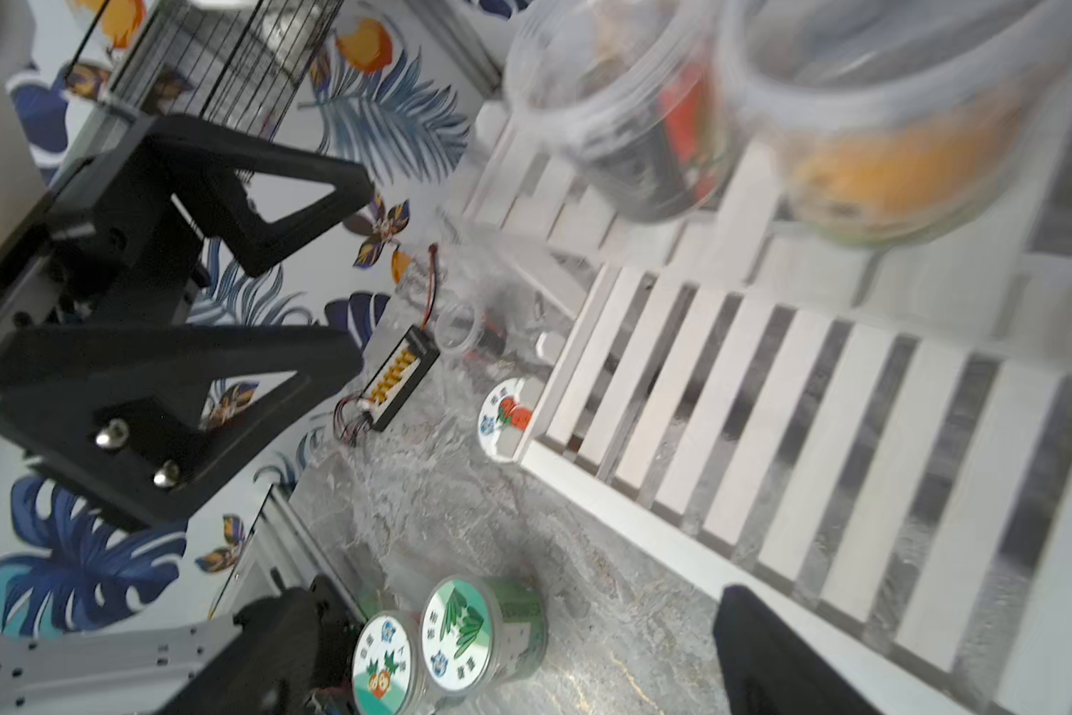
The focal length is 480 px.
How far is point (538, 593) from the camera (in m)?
0.461
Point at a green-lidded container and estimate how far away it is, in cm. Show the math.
Position in the image: (482, 615)
Opposite edges: (421, 635), (547, 635)
Apparent span = 547 - 421 = 126 px
Actual span ≈ 11.2 cm
Distance = focal length × actual span / apparent span = 480 × 11.2 / 126 = 42.7 cm
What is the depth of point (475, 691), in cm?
38.3
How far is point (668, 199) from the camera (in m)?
0.174
